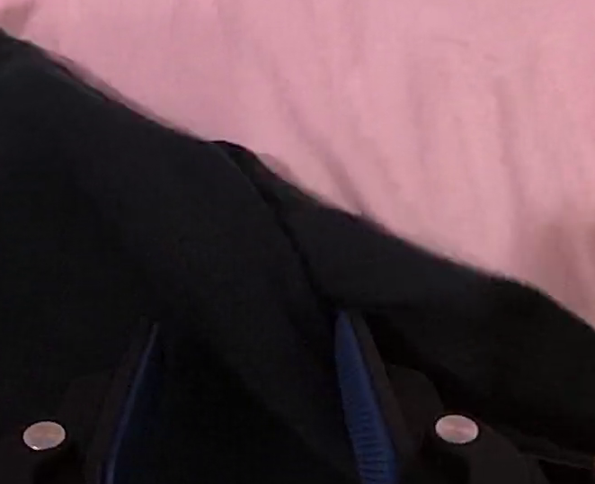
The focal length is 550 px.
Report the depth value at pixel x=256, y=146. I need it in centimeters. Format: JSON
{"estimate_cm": 17.3}
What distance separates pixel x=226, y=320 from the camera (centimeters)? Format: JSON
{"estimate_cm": 13.6}
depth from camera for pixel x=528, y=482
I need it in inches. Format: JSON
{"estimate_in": 2.6}
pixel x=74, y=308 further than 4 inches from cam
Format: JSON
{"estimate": true}
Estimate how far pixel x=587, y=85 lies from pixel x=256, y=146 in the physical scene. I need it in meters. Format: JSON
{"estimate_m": 0.105}
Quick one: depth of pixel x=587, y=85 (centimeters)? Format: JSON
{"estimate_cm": 14.5}
